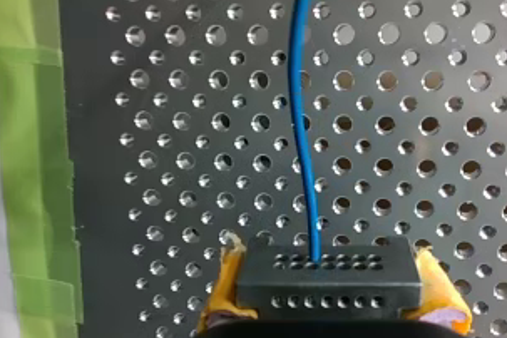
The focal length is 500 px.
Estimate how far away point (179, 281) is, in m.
0.28
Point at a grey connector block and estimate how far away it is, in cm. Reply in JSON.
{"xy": [360, 285], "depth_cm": 11.1}
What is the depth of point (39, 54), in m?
0.25
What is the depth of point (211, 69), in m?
0.24
